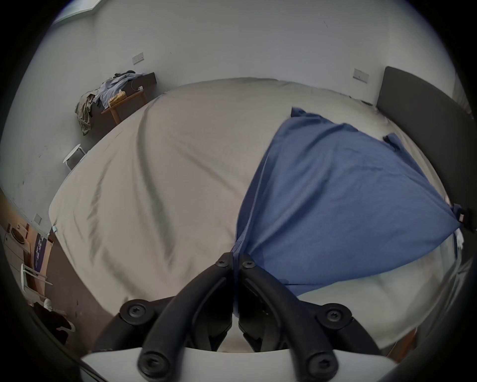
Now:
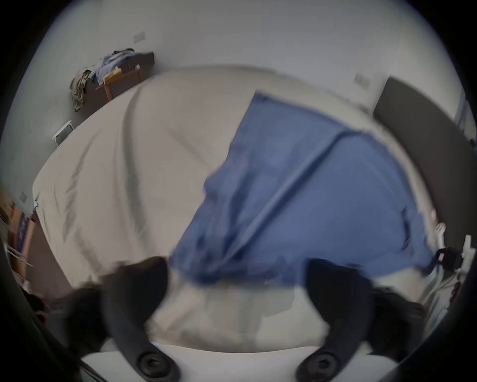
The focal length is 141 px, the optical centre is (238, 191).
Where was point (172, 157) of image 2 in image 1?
[193, 180]
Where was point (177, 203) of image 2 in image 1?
[205, 225]
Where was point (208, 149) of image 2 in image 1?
[226, 169]
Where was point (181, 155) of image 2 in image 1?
[201, 177]
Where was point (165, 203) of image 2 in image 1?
[193, 226]
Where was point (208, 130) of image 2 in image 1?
[223, 150]
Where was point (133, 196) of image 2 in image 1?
[160, 221]
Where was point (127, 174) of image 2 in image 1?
[151, 200]
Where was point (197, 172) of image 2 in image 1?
[220, 193]
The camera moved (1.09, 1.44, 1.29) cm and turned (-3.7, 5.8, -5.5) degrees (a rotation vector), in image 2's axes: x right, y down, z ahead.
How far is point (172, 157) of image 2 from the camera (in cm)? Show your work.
Match in image 1: (193, 180)
Lens distortion: too large to triangulate
Depth by eye ≈ 21.9 cm
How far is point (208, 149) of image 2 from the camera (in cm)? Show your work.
Match in image 1: (226, 169)
Lens distortion: small
With the camera's turn undone = (226, 169) rotated by (3.7, -5.8, 5.5) degrees = (214, 157)
Parallax in y = 157 − 149 = 8 px, too small to triangulate
Depth by eye ≈ 23.5 cm
